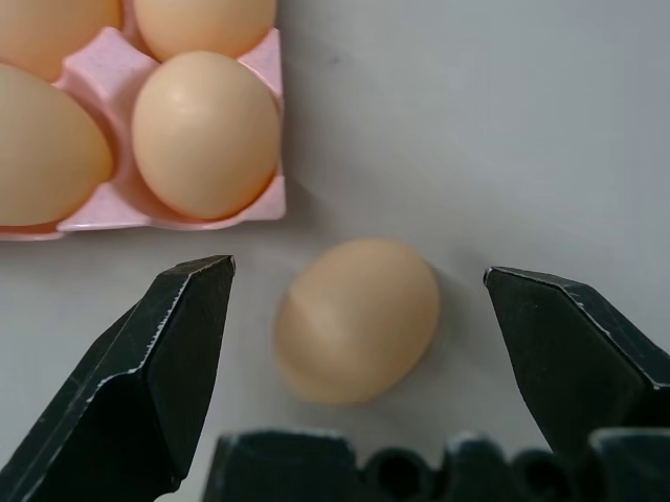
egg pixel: (358, 319)
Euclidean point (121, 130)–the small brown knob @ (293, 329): Not in frame
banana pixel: Not visible
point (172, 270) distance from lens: 8 centimeters
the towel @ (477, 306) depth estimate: No towel visible
